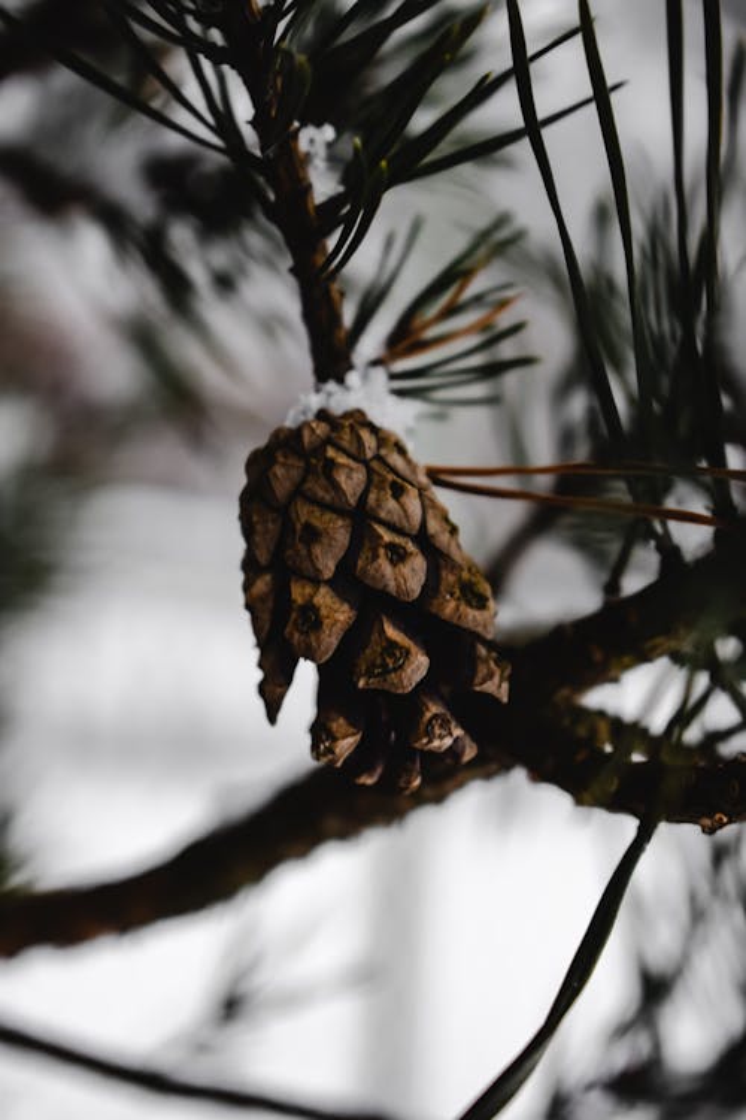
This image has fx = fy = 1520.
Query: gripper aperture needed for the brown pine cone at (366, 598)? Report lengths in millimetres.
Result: around 29 mm
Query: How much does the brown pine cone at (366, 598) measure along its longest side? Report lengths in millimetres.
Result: around 47 mm
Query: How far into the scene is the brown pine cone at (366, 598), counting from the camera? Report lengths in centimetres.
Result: around 19.0 cm
